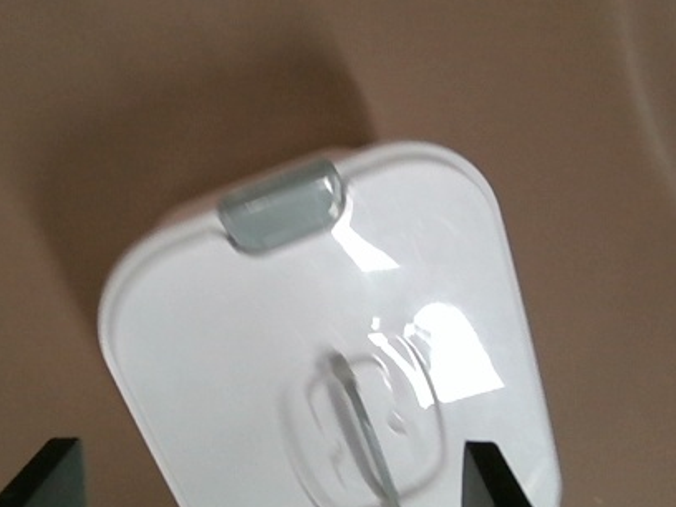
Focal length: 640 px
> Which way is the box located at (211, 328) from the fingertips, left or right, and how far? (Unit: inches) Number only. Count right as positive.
-1.8
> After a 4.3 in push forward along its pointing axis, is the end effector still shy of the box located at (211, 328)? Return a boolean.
True
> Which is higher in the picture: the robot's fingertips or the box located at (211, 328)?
The box located at (211, 328)
